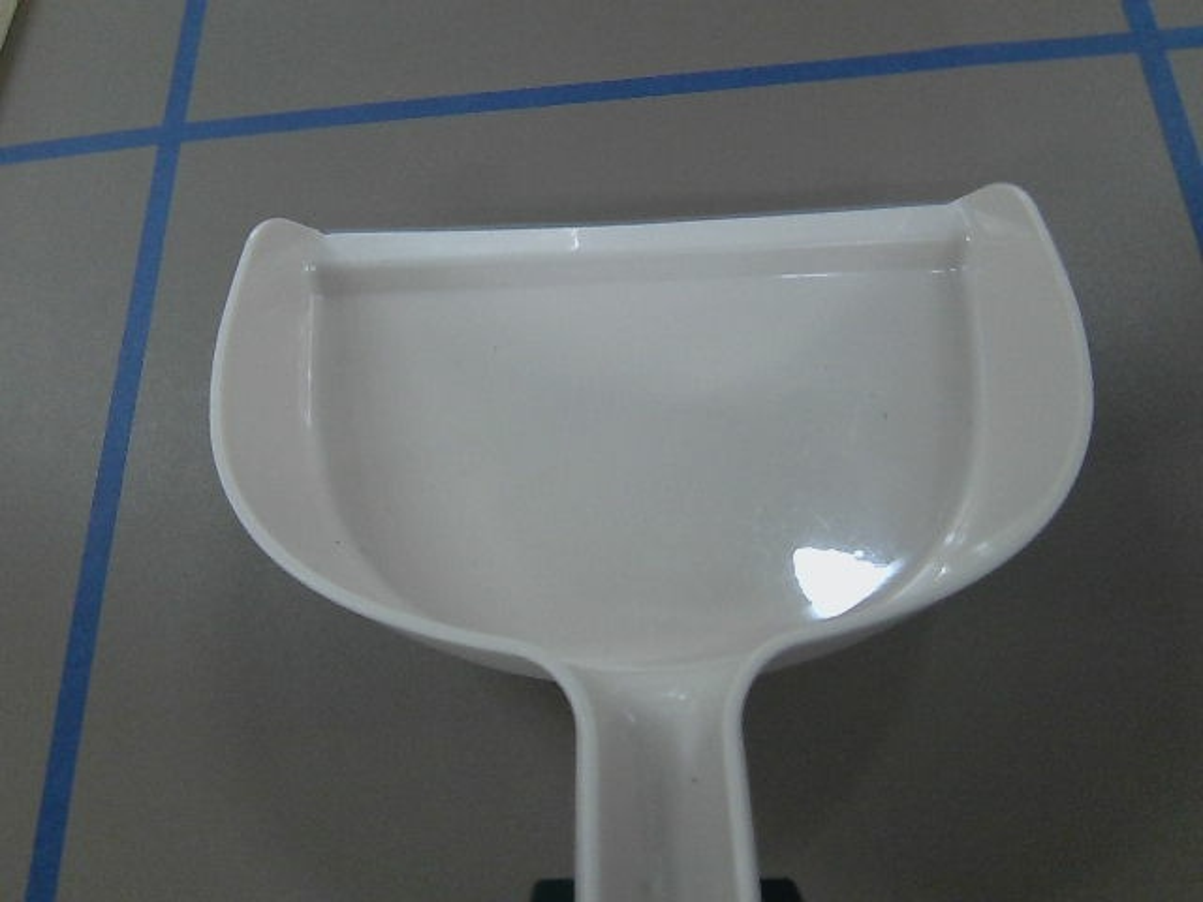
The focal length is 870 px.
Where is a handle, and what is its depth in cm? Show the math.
Pixel: (662, 771)
Opposite edges: (577, 789), (744, 781)
Apparent size = sqrt((744 - 577)^2 + (789 - 781)^2) = 167 px
Physical size: about 2.8 cm
Distance from the camera = focal length * physical size / apparent size = 870 * 2.8 / 167 = 14.6 cm
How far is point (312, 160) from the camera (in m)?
0.35
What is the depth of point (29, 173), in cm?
36.7
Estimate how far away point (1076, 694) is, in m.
0.26
